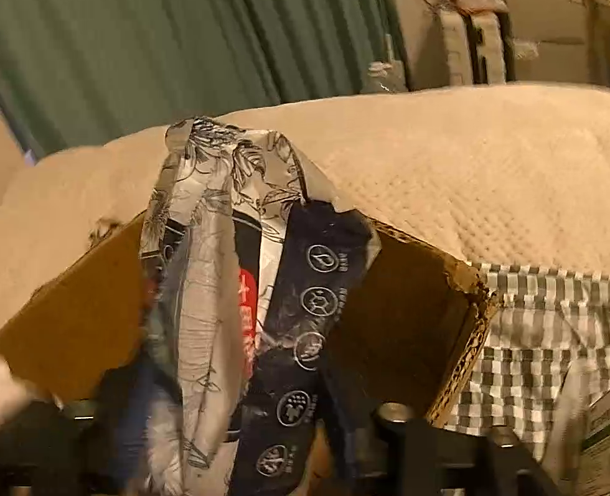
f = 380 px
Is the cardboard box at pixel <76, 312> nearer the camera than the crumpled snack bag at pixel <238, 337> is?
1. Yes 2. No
2.
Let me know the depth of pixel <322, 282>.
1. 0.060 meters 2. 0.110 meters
2.
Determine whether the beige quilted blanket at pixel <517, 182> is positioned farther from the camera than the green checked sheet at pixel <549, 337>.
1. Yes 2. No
1.
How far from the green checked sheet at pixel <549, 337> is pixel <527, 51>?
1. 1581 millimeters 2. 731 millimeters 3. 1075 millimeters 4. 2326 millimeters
1.
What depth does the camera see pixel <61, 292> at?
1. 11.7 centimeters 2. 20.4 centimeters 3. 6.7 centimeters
2.
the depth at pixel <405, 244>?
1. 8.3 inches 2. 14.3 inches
1.
